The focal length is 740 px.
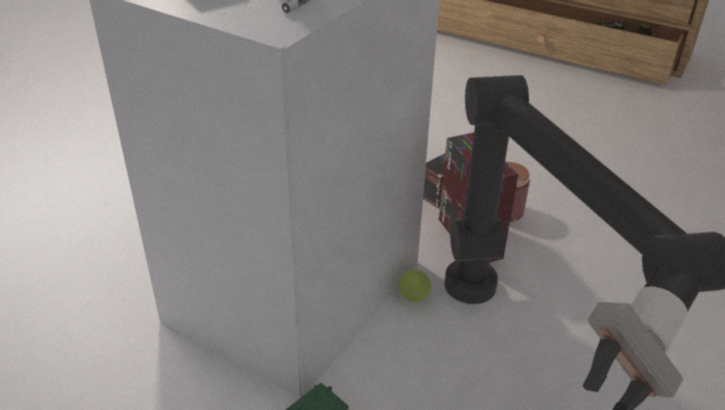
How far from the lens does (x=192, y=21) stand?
0.90 meters

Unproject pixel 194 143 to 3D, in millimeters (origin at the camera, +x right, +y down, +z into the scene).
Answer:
(-233, -86, 1020)

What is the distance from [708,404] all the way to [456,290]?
18.25 inches

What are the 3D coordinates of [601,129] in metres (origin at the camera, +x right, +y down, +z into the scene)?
(0.622, -0.197, 1.917)

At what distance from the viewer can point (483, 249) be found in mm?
1334

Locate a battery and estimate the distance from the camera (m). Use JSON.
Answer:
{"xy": [292, 5], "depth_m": 0.916}

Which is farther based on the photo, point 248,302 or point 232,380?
point 232,380

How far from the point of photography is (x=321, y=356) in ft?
4.04

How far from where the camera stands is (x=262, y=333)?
3.884ft

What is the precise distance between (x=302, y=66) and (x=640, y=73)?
1499 mm

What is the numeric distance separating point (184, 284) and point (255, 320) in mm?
152

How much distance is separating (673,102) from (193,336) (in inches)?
57.42

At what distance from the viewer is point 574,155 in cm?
106.2

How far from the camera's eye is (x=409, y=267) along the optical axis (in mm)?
1457

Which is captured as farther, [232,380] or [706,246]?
[232,380]

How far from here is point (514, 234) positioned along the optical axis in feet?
5.16

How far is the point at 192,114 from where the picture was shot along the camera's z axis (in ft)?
3.25

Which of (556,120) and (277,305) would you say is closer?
(277,305)
